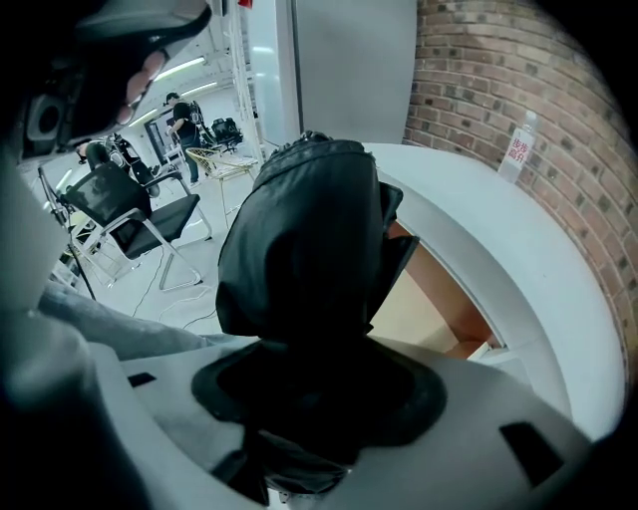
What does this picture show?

A fisheye view of a bright indoor room with a black hooded or bag-like object in the middle, a curved white surface beside a brick wall, and chairs and a person in the background.

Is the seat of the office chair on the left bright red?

No, the seat of the chair on the left is black.

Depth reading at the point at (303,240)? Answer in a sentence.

It's roughly 0.073 metres from the lens.

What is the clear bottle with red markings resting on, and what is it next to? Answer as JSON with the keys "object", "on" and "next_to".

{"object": "clear bottle with red markings", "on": "white surface", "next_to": "brick wall"}

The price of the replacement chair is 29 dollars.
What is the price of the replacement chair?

The replacement chair costs 29 dollars.

